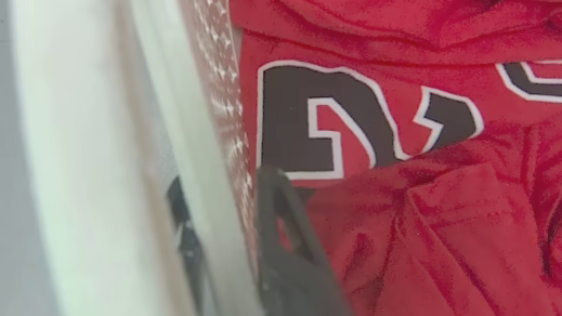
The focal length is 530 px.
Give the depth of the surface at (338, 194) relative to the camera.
20.2 centimeters
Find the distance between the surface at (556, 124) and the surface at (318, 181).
9.2 centimeters
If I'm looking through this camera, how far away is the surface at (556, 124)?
20.6 centimeters
